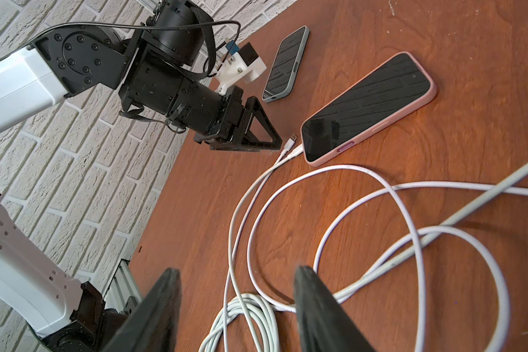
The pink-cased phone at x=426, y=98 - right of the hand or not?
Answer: yes
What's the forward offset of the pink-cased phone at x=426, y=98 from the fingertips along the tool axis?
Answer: ~17.0 cm
